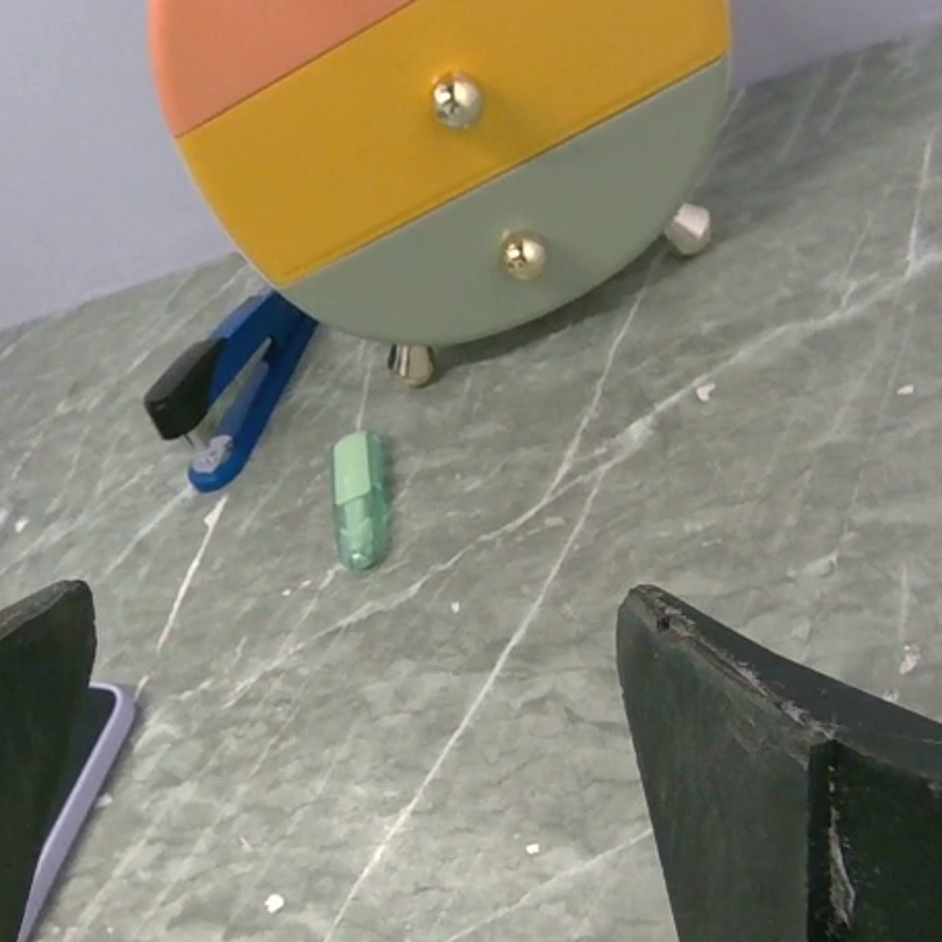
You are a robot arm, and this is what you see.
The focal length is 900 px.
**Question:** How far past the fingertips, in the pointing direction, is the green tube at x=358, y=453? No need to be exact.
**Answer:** 9 in

